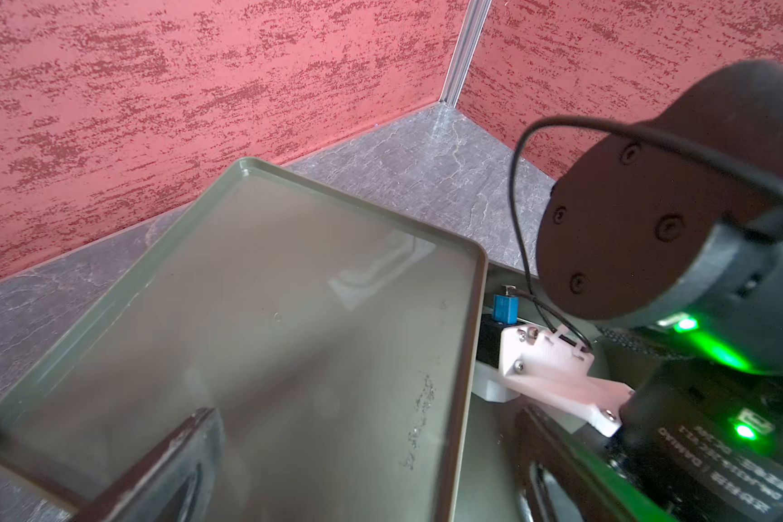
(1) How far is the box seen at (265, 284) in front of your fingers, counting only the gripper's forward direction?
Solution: About 9.5 centimetres.
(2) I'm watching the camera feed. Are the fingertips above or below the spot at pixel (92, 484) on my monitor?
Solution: Above.
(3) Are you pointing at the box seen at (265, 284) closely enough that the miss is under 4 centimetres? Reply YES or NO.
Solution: NO.
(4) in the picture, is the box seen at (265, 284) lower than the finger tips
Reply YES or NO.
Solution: NO.
